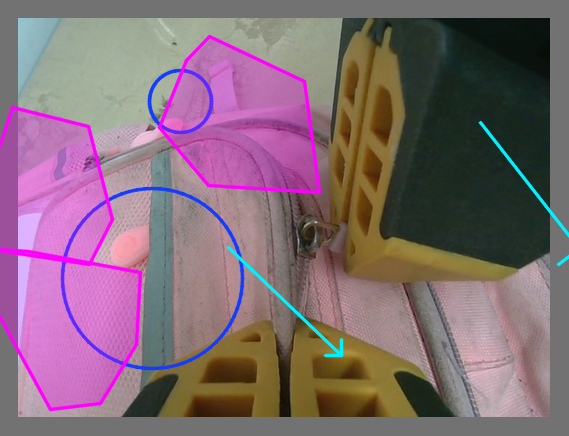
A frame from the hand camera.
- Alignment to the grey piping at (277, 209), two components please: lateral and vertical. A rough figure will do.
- left by 2 millimeters, up by 31 millimeters
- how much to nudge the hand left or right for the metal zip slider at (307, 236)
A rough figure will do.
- right by 7 millimeters
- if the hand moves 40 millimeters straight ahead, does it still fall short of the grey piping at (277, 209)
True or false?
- false
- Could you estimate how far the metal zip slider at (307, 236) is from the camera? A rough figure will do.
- 94 millimeters
